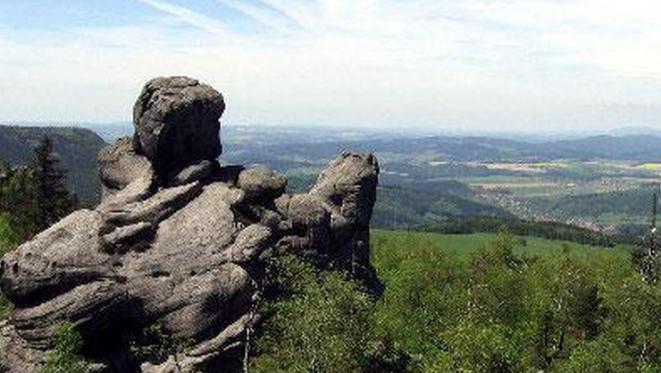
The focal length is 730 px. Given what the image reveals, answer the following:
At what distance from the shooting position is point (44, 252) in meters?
61.1

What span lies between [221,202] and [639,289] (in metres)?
45.3

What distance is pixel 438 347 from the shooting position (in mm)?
71562

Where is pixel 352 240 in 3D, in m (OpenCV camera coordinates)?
(2.35, 5.62, 76.29)

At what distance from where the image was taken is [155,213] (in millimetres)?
65734

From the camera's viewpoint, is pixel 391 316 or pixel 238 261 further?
pixel 391 316

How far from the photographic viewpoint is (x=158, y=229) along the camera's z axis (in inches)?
2547

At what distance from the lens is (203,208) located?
66239 mm

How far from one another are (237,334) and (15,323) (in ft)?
56.8

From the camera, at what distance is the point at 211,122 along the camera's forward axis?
71935 millimetres

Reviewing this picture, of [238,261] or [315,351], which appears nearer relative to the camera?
[315,351]

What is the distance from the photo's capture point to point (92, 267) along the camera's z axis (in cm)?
6096

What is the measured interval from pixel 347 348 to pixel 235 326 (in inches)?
405

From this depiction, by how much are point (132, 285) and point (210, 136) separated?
1764 cm

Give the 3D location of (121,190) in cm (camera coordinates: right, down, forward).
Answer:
(-1941, 41, 7031)

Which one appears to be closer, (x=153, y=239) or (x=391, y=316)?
(x=153, y=239)

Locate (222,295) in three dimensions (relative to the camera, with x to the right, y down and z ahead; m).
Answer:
(-8.65, 8.85, 60.19)

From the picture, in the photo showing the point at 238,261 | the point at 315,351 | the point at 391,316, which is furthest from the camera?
the point at 391,316

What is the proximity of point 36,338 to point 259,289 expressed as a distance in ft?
57.0

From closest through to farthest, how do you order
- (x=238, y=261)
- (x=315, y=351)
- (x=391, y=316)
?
(x=315, y=351) < (x=238, y=261) < (x=391, y=316)

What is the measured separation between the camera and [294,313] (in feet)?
182

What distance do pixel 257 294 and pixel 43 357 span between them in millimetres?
16695

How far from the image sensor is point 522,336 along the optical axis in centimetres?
7494
